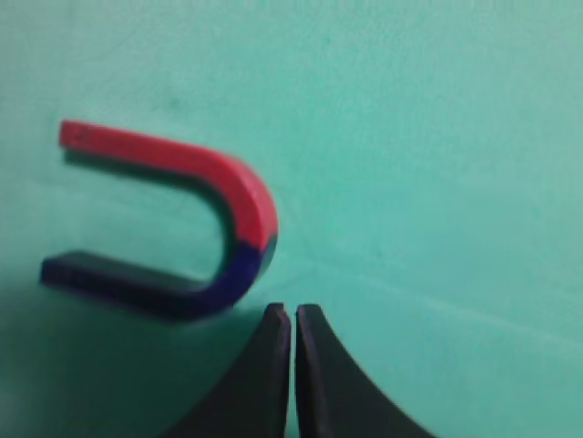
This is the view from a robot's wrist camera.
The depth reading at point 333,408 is 7.0 cm.
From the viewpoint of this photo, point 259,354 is 8.7 cm away.
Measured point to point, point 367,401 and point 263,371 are 1.9 cm apart.
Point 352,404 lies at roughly 7.1 cm from the camera.
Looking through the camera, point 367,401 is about 7.3 cm away.
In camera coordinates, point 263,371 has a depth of 8.1 cm.
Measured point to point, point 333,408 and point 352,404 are 0.3 cm apart.
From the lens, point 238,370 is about 8.2 cm away.
